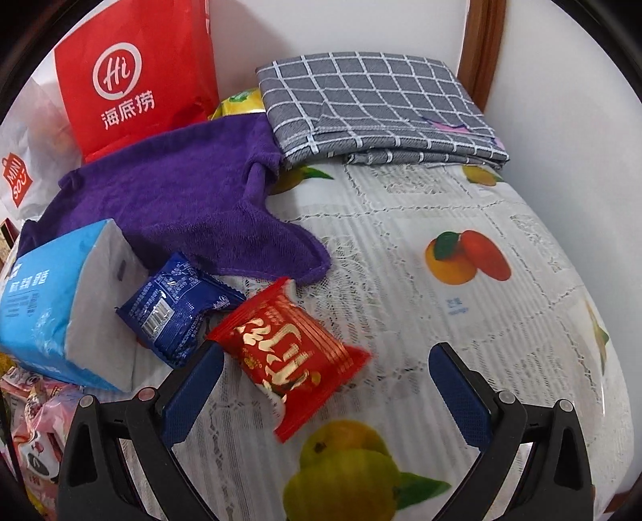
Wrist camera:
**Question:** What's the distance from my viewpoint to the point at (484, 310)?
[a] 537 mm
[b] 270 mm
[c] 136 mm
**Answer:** c

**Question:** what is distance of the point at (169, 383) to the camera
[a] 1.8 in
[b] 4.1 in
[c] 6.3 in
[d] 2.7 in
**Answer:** d

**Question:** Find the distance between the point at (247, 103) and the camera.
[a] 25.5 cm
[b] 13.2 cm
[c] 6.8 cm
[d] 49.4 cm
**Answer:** a

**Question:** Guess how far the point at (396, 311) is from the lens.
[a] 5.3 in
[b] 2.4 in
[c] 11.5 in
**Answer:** a

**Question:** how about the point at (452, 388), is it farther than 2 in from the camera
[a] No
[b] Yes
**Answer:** b

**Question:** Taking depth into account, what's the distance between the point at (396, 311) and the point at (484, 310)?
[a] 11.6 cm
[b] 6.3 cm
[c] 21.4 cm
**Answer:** b

